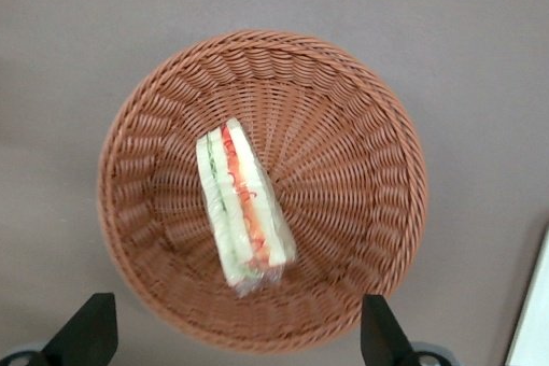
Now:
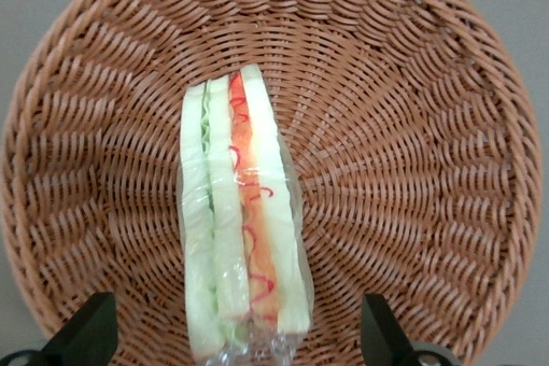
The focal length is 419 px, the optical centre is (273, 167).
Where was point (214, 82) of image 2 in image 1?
[212, 133]
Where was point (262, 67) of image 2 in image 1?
[239, 116]
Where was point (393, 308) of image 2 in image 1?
[357, 250]
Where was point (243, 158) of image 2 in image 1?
[237, 178]
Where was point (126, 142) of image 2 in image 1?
[166, 180]
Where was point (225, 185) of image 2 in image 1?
[229, 195]
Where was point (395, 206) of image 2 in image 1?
[343, 184]
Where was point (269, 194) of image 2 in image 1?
[254, 195]
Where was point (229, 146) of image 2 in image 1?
[228, 173]
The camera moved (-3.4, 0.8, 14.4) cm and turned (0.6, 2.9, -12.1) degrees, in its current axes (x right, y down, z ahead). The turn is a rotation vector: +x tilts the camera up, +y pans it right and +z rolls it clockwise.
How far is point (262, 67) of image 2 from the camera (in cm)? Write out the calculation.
Same point in image 1: (239, 116)
Lens distortion: small
Corrected for the turn = (239, 116) rotated by (-0.6, -2.9, 12.1) degrees = (229, 112)
Shift in y = 112 - 67 = 45 px
Pixels from centre = 112 - 167 = -55 px
Depth = (focal length * move down - pixels from centre * move ahead) / shift = (419 * 0.8 - (-55) * 14.4) / 45 = (335.2 - (-792)) / 45 = 1127.2 / 45 = 25.0 cm
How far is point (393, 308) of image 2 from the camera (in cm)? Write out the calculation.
Same point in image 1: (357, 250)
Lens distortion: small
Corrected for the turn = (357, 250) rotated by (-0.6, -2.9, 12.1) degrees = (316, 267)
Shift in x = 316 - 393 = -77 px
Pixels from centre = 316 - 273 = 43 px
Depth = (focal length * move right - pixels from centre * move ahead) / shift = (419 * (-3.4) - 43 * 14.4) / (-77) = (-1424.6 - 619.2) / (-77) = -2043.8 / (-77) = 26.5 cm
